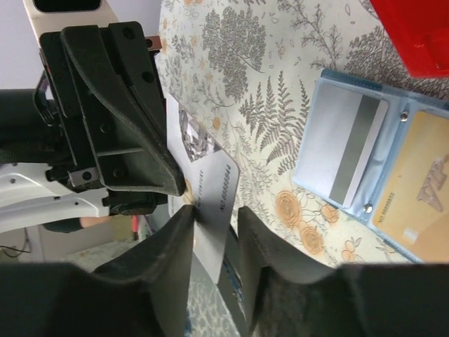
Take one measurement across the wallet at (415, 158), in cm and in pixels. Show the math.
Actual span ~ 10.0 cm
Edges: (392, 246), (432, 98)
Apparent span = sqrt((432 - 392)**2 + (246 - 98)**2) = 153 px
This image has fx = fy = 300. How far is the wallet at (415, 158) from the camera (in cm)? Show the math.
Depth = focal length * actual span / apparent span = 300 * 10.0 / 153 = 19.6 cm
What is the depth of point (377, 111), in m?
0.20
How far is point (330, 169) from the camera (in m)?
0.24
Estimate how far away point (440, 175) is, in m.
0.17
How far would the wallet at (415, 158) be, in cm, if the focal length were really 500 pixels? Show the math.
Depth = focal length * actual span / apparent span = 500 * 10.0 / 153 = 32.7 cm
